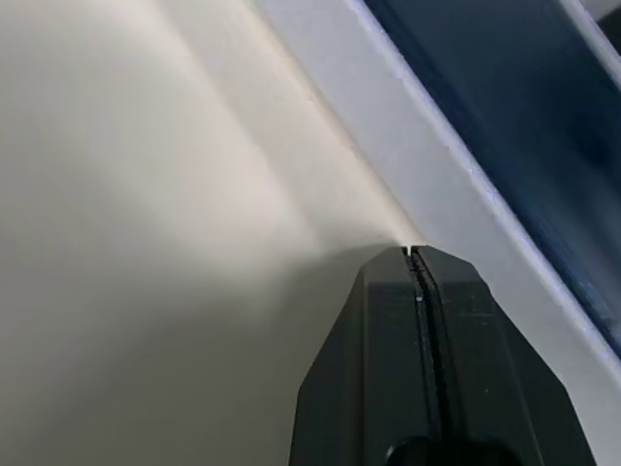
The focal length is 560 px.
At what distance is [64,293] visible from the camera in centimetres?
7.7

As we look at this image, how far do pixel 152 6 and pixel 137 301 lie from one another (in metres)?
0.053

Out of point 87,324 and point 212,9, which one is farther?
point 212,9

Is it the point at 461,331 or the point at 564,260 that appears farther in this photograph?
the point at 564,260

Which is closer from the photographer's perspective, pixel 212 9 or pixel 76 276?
pixel 76 276

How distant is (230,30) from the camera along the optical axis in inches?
4.11

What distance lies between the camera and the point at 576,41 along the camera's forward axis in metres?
0.144

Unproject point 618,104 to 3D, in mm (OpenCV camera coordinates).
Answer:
(84, -35, 144)

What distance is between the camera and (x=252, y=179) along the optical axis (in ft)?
0.318

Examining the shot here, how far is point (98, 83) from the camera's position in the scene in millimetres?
90

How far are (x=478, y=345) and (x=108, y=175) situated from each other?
0.187ft

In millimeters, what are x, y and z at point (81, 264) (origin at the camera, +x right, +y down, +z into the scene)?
(-31, 4, 78)

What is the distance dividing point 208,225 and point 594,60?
0.392ft

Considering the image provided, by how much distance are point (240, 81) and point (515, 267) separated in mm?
59

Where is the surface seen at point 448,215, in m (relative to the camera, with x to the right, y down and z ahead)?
(0.025, -0.003, 0.098)

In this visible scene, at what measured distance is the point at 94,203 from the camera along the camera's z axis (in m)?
0.081

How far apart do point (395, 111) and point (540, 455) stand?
6.2 centimetres

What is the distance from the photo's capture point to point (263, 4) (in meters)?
0.107

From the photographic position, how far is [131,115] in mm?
90

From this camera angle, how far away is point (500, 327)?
2.71 inches

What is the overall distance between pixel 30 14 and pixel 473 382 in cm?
8.3
